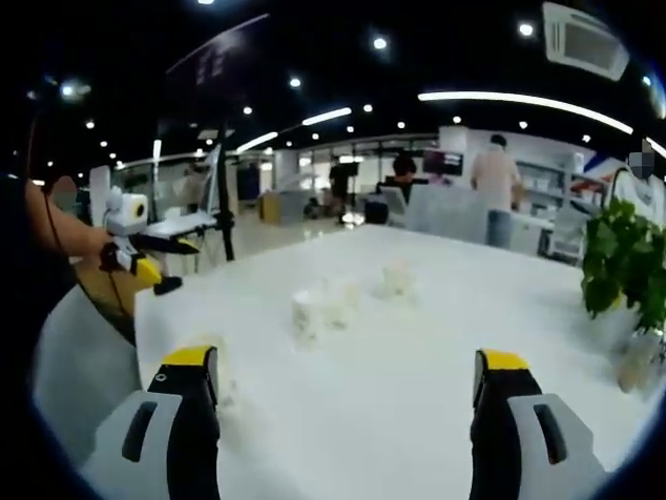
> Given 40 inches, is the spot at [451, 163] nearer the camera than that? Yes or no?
no
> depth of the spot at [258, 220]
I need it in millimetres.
Roughly 5944 millimetres from the viewpoint.
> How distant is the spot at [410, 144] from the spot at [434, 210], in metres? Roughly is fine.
Best guess: 5.24 metres.
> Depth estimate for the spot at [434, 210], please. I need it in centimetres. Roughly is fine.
Approximately 104 centimetres.
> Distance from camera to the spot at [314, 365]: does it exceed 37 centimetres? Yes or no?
no
